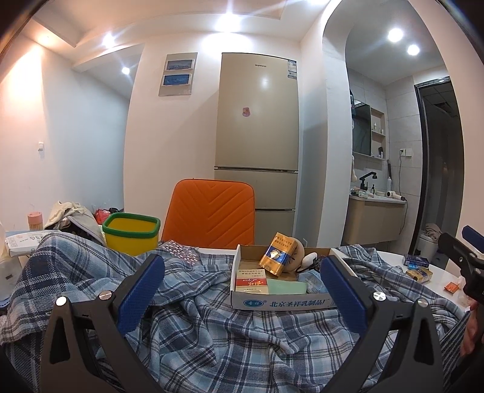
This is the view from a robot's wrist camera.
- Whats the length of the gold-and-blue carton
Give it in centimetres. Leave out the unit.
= 8.6
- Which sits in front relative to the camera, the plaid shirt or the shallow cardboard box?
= plaid shirt
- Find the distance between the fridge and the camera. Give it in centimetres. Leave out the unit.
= 104.4
